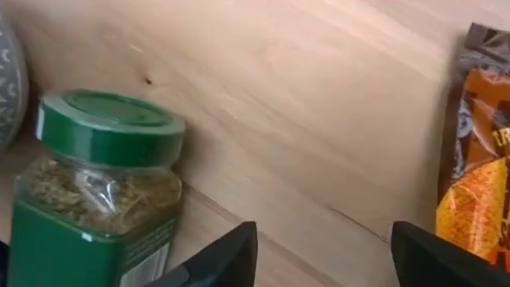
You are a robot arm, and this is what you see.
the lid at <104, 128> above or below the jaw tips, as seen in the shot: above
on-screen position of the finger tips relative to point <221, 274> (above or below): above
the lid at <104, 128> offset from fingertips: 71 millimeters left / 34 millimeters up / 8 millimeters forward
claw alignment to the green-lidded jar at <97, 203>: 78 millimeters left / 9 millimeters up
